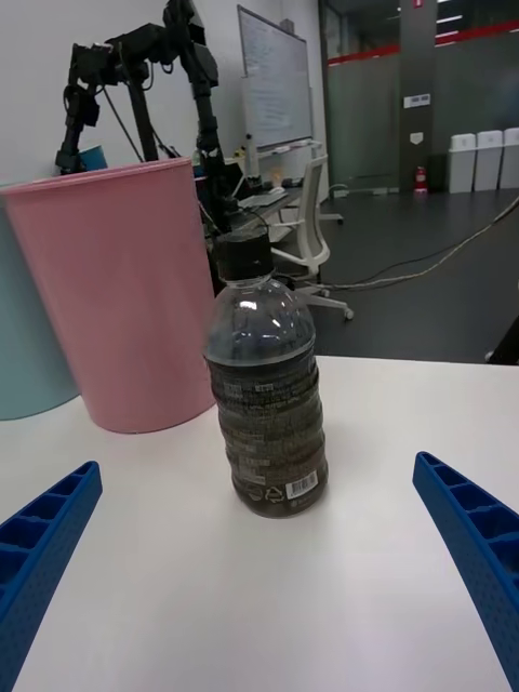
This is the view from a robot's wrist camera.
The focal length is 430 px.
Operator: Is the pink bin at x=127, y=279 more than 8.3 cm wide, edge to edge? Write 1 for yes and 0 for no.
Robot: 1
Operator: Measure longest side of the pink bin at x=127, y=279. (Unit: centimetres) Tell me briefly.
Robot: around 22.0 cm
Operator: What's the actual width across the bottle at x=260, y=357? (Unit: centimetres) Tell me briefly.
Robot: Around 6.4 cm, I'd say.
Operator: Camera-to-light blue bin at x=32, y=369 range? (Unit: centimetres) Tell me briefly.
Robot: Maybe 43.1 cm.
